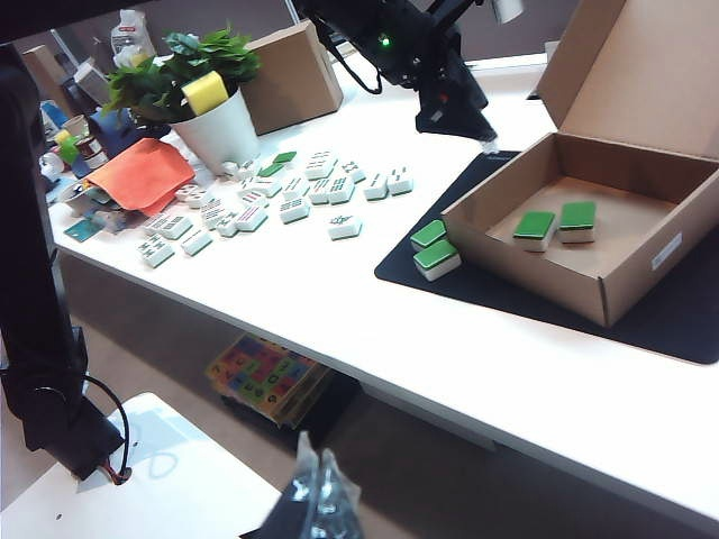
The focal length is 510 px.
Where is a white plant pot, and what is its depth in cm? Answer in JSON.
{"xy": [220, 135], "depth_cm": 103.4}
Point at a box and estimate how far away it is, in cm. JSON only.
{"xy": [296, 89], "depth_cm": 112.4}
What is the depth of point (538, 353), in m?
0.460
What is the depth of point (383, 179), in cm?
77.1
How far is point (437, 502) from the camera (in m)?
1.178
